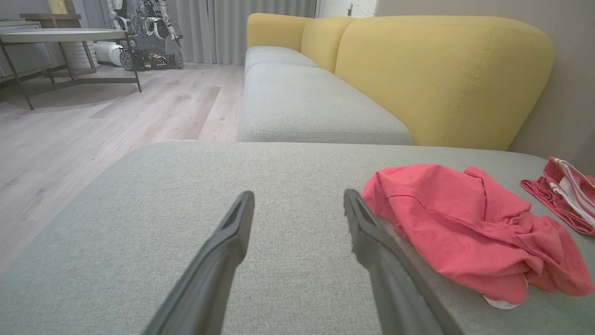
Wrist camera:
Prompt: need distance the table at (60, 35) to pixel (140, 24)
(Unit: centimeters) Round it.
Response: 165 cm

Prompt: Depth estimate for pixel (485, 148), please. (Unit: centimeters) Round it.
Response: 72 cm

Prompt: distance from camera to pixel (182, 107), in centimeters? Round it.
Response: 168 cm

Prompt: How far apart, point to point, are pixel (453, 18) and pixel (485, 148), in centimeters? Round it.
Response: 44 cm

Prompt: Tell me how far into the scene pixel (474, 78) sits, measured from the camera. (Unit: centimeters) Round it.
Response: 61 cm

